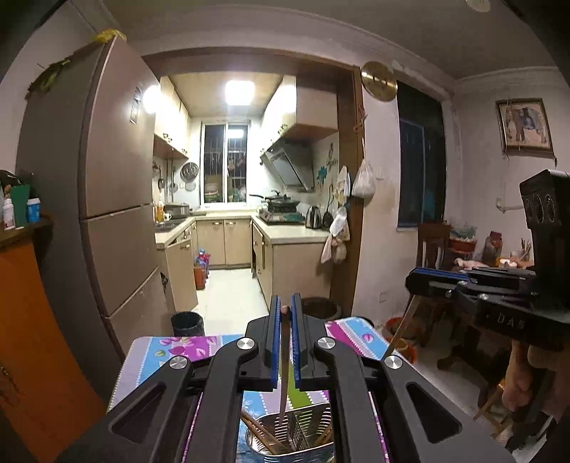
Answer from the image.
Taking depth into account, pixel (394,230) and pixel (112,237) are 1.78 m apart.
The depth of pixel (394,230) is 1.57 m.
Looking at pixel (414,200) and pixel (317,172), the camera sits closer to pixel (414,200).
